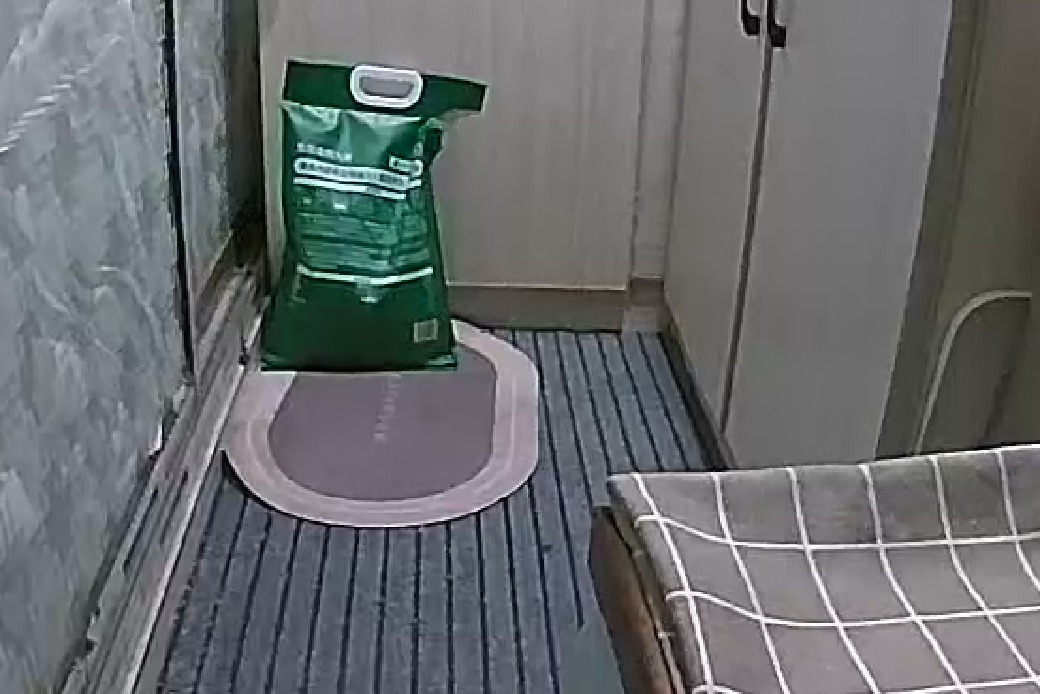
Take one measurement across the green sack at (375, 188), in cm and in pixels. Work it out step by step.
Real span ≈ 42.2 cm
Edge pixels: (359, 370), (386, 66)
Span in the image = sqrt((386 - 359)^2 + (370 - 66)^2) = 305 px
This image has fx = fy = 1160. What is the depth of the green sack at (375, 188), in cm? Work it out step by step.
Distance = focal length * real span / span in the image = 1160 * 42.2 / 305 = 160.5 cm
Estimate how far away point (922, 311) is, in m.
0.774
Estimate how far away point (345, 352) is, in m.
1.573
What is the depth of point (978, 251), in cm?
73.9
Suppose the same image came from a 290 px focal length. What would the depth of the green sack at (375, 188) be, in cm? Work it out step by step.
Distance = focal length * real span / span in the image = 290 * 42.2 / 305 = 40.1 cm
